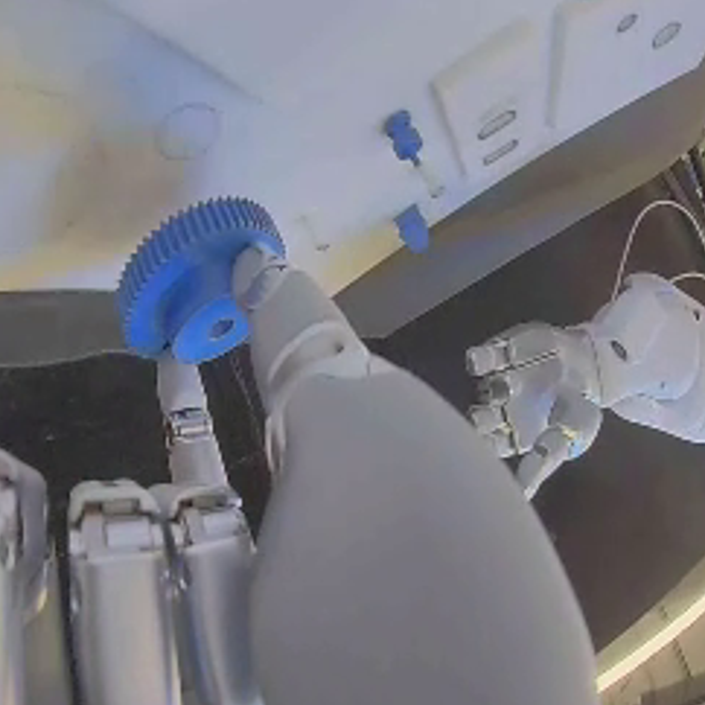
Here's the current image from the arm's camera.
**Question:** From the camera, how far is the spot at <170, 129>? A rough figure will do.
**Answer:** Roughly 12 cm.

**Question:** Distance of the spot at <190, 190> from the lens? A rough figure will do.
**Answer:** Roughly 16 cm.

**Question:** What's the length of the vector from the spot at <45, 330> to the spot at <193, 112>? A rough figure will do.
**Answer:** Roughly 14 cm.

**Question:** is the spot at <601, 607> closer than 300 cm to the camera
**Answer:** Yes.

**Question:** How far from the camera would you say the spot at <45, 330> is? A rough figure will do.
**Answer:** Roughly 17 cm.

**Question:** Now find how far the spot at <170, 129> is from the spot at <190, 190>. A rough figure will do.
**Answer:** Roughly 4 cm.

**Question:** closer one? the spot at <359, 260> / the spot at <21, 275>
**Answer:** The spot at <21, 275>.

